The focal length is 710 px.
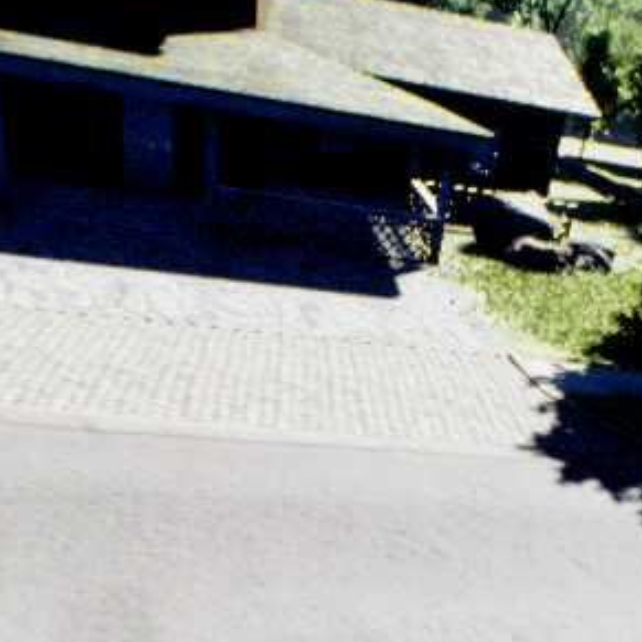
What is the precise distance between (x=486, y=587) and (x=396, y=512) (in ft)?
4.43

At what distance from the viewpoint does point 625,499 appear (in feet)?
24.9

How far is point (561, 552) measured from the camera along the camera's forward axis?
651cm

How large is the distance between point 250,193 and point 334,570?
11353mm

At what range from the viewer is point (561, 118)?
25060 mm

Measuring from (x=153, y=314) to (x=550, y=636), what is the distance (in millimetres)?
8257

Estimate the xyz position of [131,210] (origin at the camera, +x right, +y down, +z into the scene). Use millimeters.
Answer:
(-4185, -2302, 18160)

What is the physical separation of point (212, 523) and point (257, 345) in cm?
460

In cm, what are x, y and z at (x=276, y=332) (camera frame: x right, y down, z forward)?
(-63, 26, 1168)

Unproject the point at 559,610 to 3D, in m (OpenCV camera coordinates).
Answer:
(2.10, 2.55, 5.69)

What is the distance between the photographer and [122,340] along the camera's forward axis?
10.6 m

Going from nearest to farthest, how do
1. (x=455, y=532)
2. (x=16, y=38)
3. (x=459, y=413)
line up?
(x=455, y=532) → (x=459, y=413) → (x=16, y=38)

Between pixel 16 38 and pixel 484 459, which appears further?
pixel 16 38

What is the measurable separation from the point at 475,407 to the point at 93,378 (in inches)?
192

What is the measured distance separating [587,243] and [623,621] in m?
14.7

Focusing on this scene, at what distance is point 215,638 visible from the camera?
521 cm

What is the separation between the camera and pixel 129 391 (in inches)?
355

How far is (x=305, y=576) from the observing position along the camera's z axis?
5.95 metres

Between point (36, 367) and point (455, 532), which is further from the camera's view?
point (36, 367)

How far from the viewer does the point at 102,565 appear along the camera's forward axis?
5.96 meters

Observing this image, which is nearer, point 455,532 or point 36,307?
point 455,532

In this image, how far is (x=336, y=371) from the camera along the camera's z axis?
10236 mm

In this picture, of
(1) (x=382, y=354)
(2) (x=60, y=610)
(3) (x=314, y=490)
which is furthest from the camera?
(1) (x=382, y=354)
